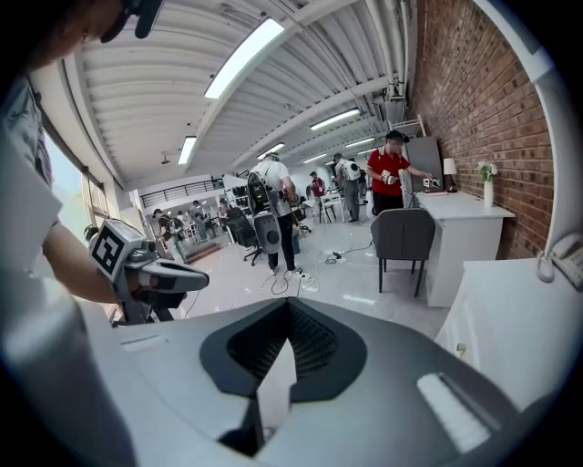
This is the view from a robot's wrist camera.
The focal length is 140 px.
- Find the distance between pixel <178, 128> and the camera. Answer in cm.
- 179.5 cm or so.
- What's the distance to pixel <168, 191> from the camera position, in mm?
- 3720 mm, roughly.
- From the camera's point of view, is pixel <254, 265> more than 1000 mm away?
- yes
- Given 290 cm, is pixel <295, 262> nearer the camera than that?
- yes
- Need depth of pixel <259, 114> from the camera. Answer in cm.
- I'd estimate 234.9 cm.
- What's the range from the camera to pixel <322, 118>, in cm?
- Looks like 290.8 cm.
